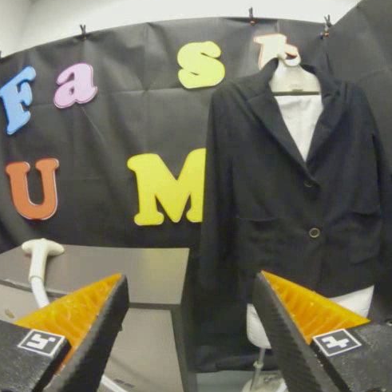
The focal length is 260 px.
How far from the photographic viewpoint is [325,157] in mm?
504

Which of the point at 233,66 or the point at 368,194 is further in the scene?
the point at 233,66

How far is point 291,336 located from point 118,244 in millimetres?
982

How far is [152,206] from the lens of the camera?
0.965 metres

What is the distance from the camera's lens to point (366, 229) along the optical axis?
1.586 feet

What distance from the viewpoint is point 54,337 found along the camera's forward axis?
0.068 metres

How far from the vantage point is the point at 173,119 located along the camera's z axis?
0.920 meters

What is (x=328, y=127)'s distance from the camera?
0.492 meters

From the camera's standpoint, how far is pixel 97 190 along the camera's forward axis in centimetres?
95.7

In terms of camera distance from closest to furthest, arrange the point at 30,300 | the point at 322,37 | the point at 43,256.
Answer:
1. the point at 30,300
2. the point at 43,256
3. the point at 322,37

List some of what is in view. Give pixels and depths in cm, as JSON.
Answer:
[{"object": "jacket", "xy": [296, 181], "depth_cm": 51.4}, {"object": "grey cabinet", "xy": [148, 269], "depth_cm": 53.6}]

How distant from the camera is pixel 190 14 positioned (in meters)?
0.887

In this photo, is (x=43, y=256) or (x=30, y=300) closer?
(x=30, y=300)

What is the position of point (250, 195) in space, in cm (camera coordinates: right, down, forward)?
(11.6, -0.1, 54.5)

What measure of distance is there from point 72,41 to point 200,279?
1.232 metres

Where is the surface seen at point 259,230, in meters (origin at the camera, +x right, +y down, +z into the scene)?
(0.136, 0.086, 0.536)

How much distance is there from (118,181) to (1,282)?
2.064 ft

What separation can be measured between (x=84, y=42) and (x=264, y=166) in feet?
3.377
